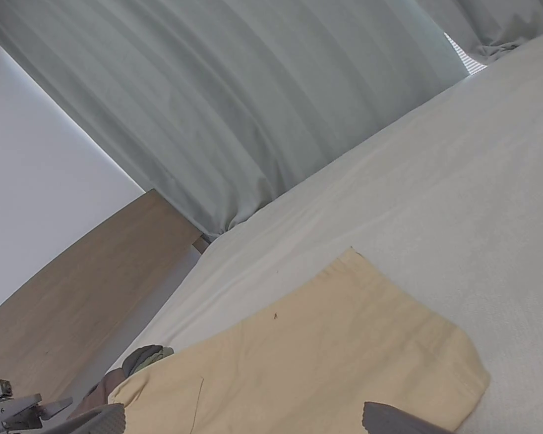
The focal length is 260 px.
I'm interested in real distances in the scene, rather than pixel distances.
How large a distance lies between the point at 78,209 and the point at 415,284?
4.523ft

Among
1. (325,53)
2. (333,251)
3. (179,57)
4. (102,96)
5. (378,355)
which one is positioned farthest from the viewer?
(102,96)

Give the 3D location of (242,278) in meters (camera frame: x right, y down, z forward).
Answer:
(-0.065, 0.139, 0.572)

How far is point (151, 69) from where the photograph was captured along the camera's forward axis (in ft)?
3.543

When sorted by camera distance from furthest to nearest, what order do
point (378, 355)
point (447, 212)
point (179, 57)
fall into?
1. point (179, 57)
2. point (447, 212)
3. point (378, 355)

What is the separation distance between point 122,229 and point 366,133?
1158 mm

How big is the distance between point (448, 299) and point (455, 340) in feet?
0.217

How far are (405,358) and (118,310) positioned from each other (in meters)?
1.083

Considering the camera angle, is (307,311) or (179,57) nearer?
(307,311)

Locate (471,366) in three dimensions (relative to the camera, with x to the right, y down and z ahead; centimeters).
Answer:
(11.8, 7.7, 11.0)

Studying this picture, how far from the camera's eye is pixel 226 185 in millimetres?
1275

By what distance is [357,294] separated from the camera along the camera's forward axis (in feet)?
0.853

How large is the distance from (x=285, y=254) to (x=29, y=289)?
975mm

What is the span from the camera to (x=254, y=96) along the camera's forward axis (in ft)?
3.443

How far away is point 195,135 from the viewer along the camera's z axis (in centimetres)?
119.9

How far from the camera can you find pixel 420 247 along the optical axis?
0.854ft

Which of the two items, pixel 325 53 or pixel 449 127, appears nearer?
pixel 449 127

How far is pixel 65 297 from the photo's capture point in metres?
0.776

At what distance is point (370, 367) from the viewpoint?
0.544ft

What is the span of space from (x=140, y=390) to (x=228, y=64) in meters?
1.136

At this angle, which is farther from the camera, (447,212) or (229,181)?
(229,181)

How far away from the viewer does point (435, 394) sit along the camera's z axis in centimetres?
10.9

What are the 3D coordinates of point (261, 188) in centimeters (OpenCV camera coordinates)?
(-4.5, -13.6, 121.7)
